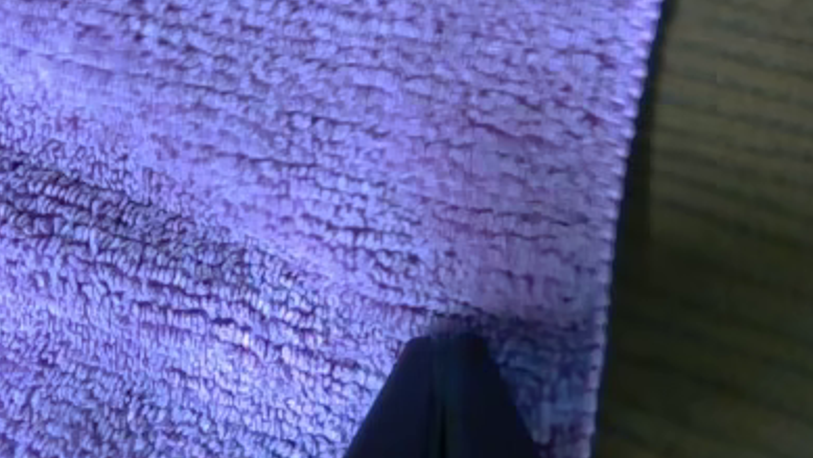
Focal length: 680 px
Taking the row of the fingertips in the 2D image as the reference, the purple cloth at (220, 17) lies above it.
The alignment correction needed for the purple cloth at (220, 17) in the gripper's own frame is 34 mm to the left and 46 mm up.
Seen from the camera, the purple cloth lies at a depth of 102 mm.
